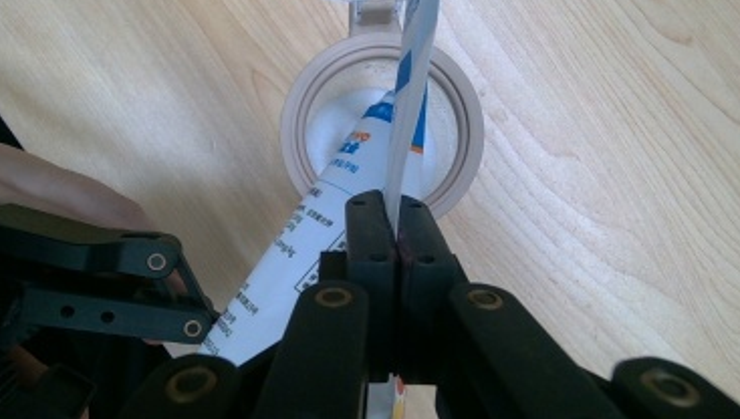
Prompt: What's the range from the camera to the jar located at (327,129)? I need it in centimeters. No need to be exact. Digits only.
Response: 17

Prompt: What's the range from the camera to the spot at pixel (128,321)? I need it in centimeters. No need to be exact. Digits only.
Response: 12

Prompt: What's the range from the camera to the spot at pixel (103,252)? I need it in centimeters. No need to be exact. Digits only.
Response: 12

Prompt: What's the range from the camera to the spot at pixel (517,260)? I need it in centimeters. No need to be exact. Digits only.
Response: 27

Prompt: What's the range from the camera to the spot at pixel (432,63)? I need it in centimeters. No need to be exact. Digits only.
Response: 17

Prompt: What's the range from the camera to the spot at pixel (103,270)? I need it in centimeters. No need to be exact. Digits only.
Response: 12

